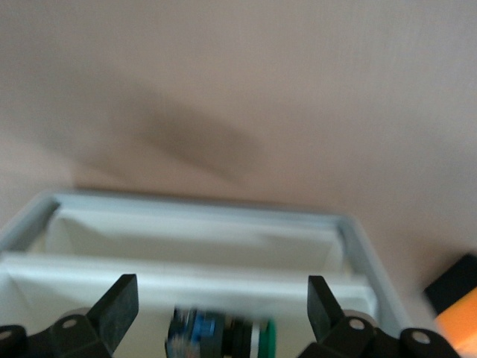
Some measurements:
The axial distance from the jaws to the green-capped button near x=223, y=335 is 29 mm.
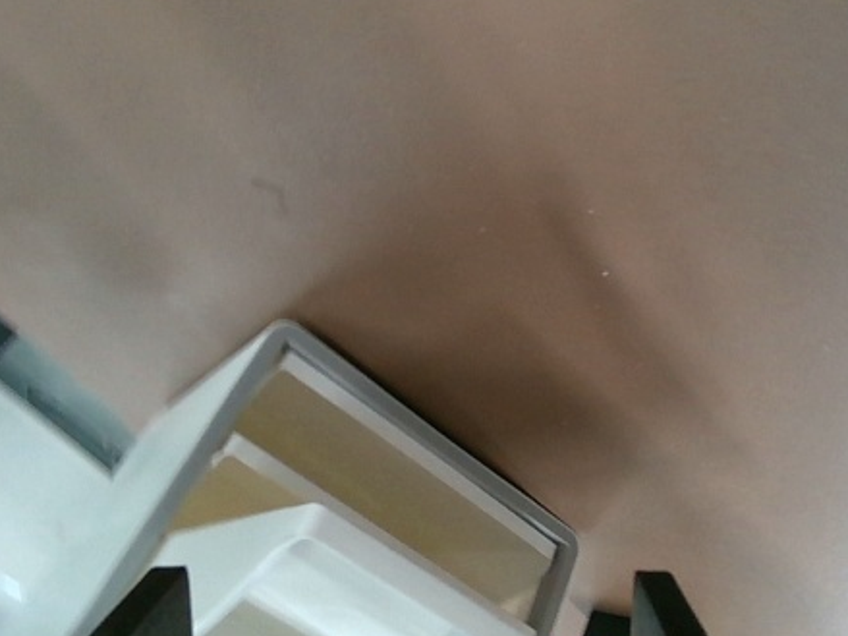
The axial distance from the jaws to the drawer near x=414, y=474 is 363 mm.
